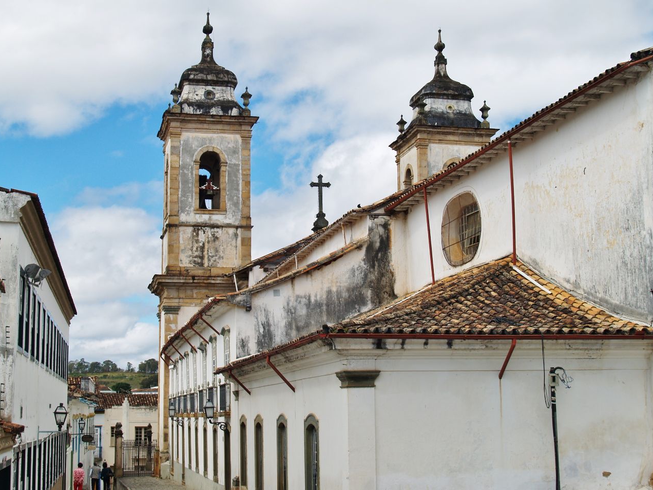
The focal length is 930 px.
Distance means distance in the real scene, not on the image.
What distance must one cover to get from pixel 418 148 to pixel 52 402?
1536 centimetres

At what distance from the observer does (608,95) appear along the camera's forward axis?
41.3 ft

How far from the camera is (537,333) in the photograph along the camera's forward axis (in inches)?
458

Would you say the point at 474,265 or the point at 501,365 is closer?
the point at 501,365

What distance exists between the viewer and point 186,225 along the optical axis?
32997 millimetres

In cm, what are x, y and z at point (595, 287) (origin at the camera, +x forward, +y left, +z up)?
(1285, -371, -59)

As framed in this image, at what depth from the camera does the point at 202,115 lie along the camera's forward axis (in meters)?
33.5

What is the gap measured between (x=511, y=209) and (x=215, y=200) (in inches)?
810

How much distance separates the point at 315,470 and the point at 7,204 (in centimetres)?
604

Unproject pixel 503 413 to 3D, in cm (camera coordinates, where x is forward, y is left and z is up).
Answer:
(1202, -228, -217)

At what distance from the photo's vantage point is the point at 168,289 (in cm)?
3234

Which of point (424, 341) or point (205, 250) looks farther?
point (205, 250)

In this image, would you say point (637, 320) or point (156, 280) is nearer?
point (637, 320)

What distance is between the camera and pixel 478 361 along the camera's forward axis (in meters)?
12.0

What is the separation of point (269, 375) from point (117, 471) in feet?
77.3

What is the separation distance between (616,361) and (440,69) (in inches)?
900

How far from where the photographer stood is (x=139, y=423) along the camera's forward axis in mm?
49807

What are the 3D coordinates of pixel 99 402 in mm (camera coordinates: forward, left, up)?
(48868, 11910, -8249)

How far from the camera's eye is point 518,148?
584 inches

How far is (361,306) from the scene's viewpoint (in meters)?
18.2

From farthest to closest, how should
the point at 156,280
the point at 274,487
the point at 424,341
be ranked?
the point at 156,280
the point at 274,487
the point at 424,341

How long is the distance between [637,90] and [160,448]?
25.4 m

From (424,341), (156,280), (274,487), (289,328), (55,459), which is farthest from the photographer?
(156,280)
